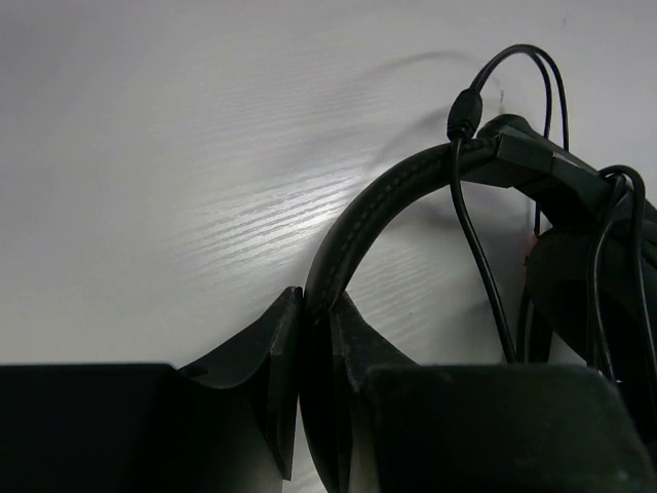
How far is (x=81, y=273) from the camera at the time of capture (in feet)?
0.50

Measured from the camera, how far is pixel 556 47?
233 mm

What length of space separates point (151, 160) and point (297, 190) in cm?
6.2

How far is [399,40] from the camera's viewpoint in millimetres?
205

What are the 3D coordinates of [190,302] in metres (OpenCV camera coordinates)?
(-0.057, 0.020, 0.163)

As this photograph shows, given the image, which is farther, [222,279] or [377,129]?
[377,129]

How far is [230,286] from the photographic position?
168 millimetres

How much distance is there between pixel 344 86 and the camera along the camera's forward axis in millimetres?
193

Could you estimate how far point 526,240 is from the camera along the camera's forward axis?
0.689 ft

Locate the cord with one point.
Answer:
[474,236]

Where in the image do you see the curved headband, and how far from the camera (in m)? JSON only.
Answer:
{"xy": [354, 231], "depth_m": 0.125}

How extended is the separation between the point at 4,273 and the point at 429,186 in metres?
0.16

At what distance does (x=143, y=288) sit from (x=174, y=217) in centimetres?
3.1

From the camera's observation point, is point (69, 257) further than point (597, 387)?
Yes

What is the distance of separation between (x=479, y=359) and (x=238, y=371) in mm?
152

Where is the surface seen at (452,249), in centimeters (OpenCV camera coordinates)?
(5.9, -0.2, 19.8)

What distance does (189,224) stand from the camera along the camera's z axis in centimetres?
16.6

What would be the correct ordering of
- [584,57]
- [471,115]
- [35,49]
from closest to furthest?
[471,115] → [35,49] → [584,57]

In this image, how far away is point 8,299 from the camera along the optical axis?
14.6cm

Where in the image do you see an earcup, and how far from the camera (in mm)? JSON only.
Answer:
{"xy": [563, 279], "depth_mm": 162}
